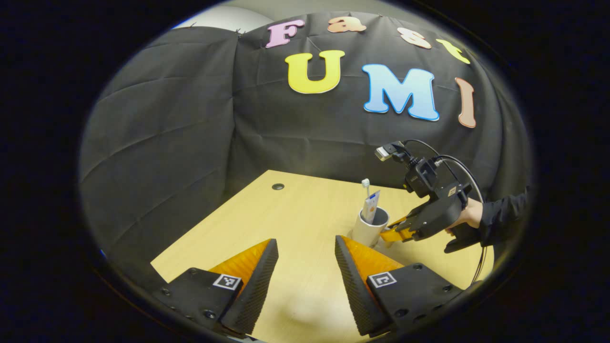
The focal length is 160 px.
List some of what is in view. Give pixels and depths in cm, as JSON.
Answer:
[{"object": "wooden table", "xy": [295, 214], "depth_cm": 51.4}]

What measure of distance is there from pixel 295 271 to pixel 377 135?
32.85 inches

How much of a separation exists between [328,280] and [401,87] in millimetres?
1024

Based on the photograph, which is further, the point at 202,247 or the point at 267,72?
the point at 267,72

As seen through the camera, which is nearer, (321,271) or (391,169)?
(321,271)

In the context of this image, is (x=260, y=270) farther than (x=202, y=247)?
No

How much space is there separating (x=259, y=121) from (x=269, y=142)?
0.192 metres

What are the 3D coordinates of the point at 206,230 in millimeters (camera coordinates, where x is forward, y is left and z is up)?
(399, 334, -220)

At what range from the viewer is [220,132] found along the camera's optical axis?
892 mm

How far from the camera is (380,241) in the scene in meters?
0.380

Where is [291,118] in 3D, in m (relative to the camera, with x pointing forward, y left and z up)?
(0.899, 0.083, 0.397)

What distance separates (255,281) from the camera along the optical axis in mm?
67

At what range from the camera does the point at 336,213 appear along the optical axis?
1.705 feet

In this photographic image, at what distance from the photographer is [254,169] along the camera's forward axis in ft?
3.817

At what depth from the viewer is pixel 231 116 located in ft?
3.164

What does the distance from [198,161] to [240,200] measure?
1.556 ft

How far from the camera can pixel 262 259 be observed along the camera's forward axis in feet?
0.320

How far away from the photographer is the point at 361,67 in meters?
0.620
